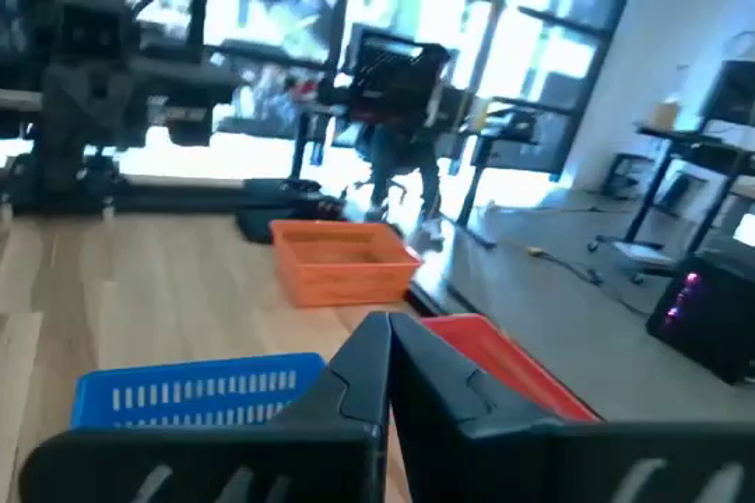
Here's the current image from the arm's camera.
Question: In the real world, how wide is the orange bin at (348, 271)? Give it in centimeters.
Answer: Somewhere near 15.9 centimeters.

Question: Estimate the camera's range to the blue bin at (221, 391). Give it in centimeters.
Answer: Looks like 30.1 centimeters.

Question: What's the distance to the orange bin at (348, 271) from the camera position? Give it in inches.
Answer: Approximately 18.9 inches.

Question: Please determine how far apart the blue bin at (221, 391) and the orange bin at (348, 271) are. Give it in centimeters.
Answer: The distance is about 21.1 centimeters.

